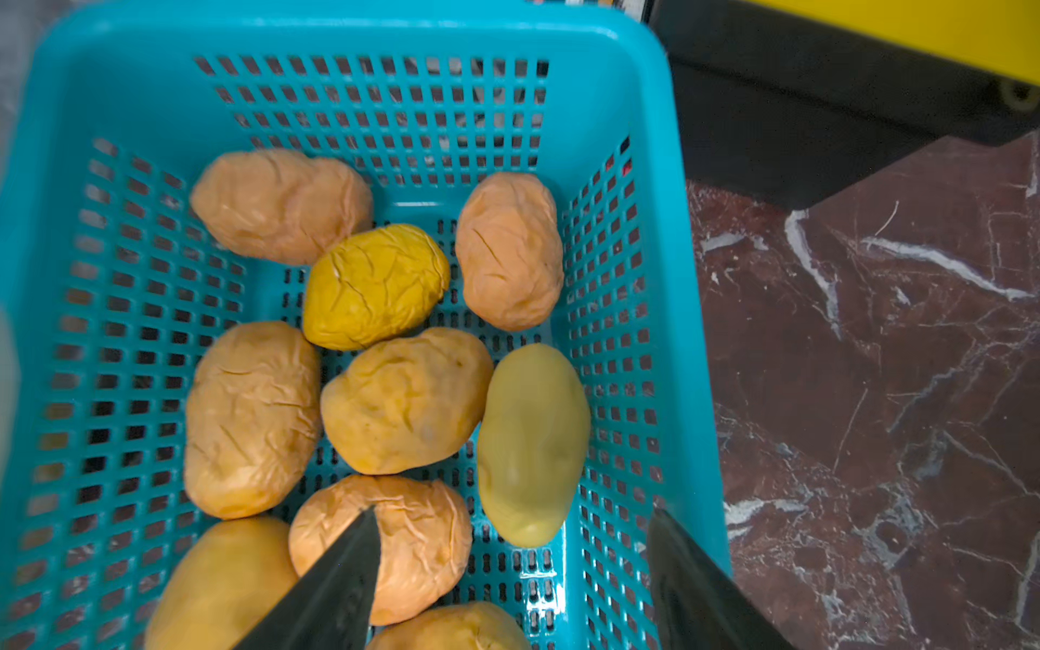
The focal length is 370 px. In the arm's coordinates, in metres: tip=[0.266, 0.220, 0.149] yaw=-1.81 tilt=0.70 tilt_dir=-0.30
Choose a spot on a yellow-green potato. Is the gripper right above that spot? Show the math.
Yellow-green potato: at (233, 578)
Going straight down, the gripper lands at: (504, 480)
Offset right in the image ~ -0.116 m
Offset up in the image ~ -0.039 m
Image right, in the arm's axes = (cos(yaw), sin(yaw)) = (cos(-1.81), sin(-1.81)) = (-0.237, -0.972)
Image up, in the arm's axes = (-sin(yaw), cos(yaw)) = (0.972, -0.237)
Move = offset right * image right + offset up * image up = -0.116 * (-0.237, -0.972) + (-0.039) * (0.972, -0.237) = (-0.010, 0.122) m
New position = tip + move = (0.266, 0.220) + (-0.010, 0.122) = (0.256, 0.342) m
Distance to move = sqrt((-0.010)**2 + 0.122**2) = 0.122 m
Lined up (within 0.02 m)? 0.122 >= 0.02, so no
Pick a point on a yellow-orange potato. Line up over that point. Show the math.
Yellow-orange potato: at (420, 511)
Going straight down, the gripper lands at: (504, 480)
Offset right in the image ~ -0.040 m
Offset up in the image ~ -0.016 m
Image right, in the arm's axes = (cos(yaw), sin(yaw)) = (cos(-1.81), sin(-1.81)) = (-0.237, -0.972)
Image up, in the arm's axes = (-sin(yaw), cos(yaw)) = (0.972, -0.237)
Move = offset right * image right + offset up * image up = -0.040 * (-0.237, -0.972) + (-0.016) * (0.972, -0.237) = (-0.006, 0.043) m
New position = tip + move = (0.266, 0.220) + (-0.006, 0.043) = (0.260, 0.263) m
Distance to move = sqrt((-0.006)**2 + 0.043**2) = 0.043 m
Lined up before moving (within 0.02 m)? 0.043 >= 0.02, so no
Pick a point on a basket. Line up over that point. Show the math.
Basket: at (442, 93)
Going straight down, the gripper lands at: (504, 480)
Offset right in the image ~ -0.035 m
Offset up in the image ~ 0.176 m
Image right, in the arm's axes = (cos(yaw), sin(yaw)) = (cos(-1.81), sin(-1.81)) = (-0.237, -0.972)
Image up, in the arm's axes = (-sin(yaw), cos(yaw)) = (0.972, -0.237)
Move = offset right * image right + offset up * image up = -0.035 * (-0.237, -0.972) + 0.176 * (0.972, -0.237) = (0.179, -0.008) m
New position = tip + move = (0.266, 0.220) + (0.179, -0.008) = (0.445, 0.212) m
Distance to move = sqrt(0.179**2 + (-0.008)**2) = 0.179 m
Lined up before moving (within 0.02 m)? 0.179 >= 0.02, so no
